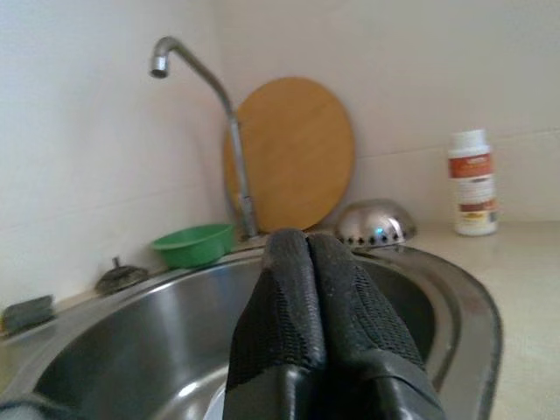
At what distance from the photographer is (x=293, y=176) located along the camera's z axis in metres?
0.643

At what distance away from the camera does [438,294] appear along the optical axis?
0.329 m

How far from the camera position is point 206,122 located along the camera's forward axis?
0.717 m

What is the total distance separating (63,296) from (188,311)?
0.174 m

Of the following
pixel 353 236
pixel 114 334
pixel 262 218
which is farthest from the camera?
pixel 262 218

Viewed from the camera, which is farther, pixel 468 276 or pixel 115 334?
pixel 115 334

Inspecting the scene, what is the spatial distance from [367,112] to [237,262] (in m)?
0.319

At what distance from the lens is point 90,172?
0.528m

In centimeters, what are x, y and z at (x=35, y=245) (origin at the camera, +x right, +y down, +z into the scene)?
(-32.7, 5.0, 46.6)

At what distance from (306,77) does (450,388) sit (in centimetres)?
55.8

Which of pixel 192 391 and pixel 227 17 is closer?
pixel 192 391

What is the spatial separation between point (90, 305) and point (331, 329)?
0.488 meters

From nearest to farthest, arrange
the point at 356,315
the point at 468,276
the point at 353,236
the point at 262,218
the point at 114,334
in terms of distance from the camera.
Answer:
the point at 356,315
the point at 468,276
the point at 114,334
the point at 353,236
the point at 262,218

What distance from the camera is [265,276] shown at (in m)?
0.073

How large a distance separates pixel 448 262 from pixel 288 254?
36.6cm

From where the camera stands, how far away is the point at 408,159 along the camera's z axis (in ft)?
1.793

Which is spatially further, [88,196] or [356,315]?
[88,196]

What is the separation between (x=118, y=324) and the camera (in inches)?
17.12

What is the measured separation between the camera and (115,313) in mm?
439

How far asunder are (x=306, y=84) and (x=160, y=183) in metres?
0.314

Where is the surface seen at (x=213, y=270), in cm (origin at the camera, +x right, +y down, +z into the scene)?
(-10.5, 9.5, 53.5)

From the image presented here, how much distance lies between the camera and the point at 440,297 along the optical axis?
32.4 cm

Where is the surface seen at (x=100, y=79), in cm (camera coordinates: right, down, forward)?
(-28.3, -20.1, 54.7)
